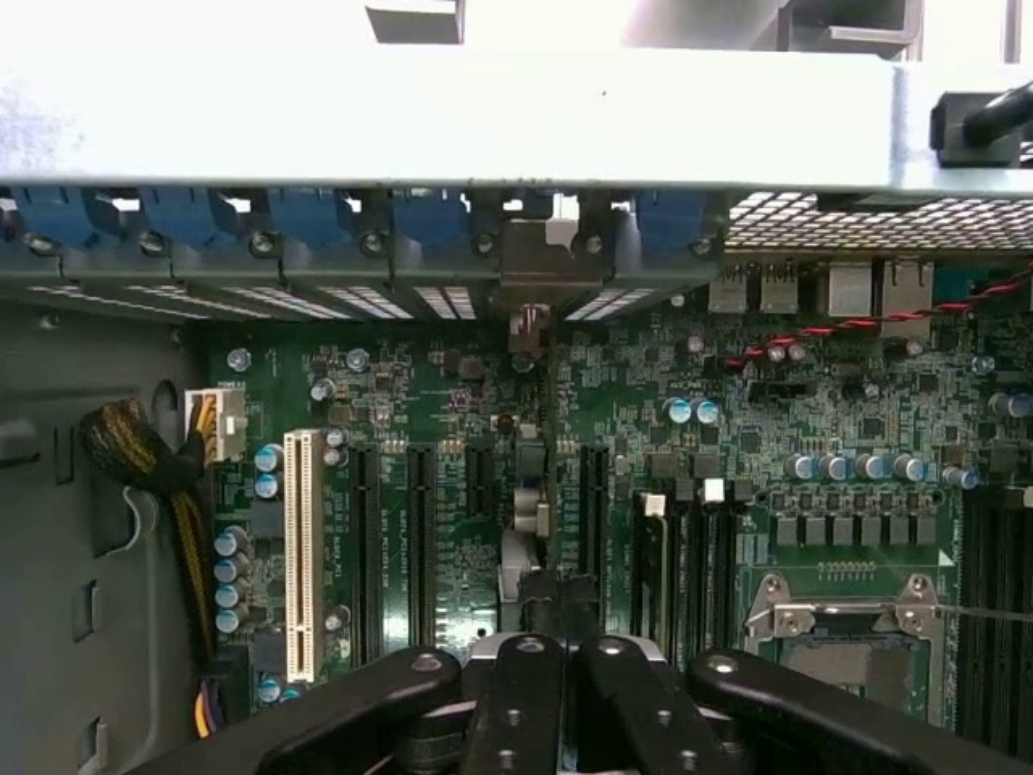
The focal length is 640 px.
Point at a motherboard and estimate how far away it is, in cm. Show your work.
Location: (762, 504)
Edges: (212, 495), (961, 516)
Apparent span = √((961 − 212)² + (516 − 495)²) = 749 px
True span ≈ 27.3 cm
Depth = focal length × true span ÷ apparent span = 640 × 27.3 ÷ 749 = 23.3 cm
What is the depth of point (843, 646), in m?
0.231
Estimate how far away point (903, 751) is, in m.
0.080
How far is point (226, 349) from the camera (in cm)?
22.2
